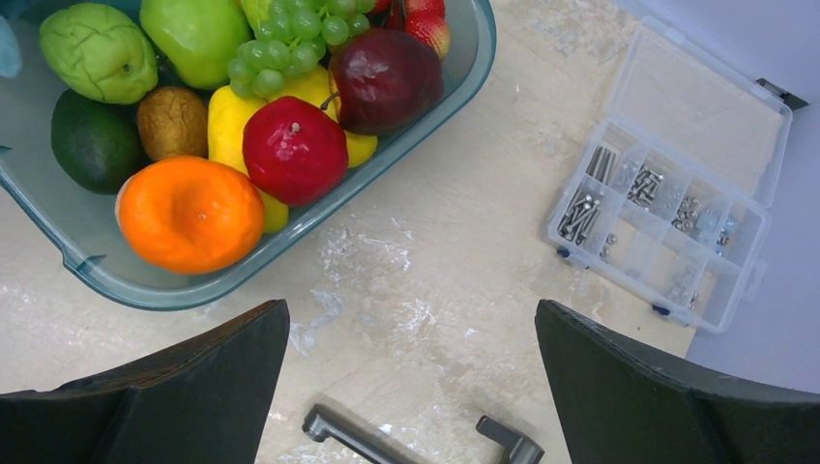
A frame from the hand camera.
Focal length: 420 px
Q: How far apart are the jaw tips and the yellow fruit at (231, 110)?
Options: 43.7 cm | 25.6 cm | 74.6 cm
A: 25.6 cm
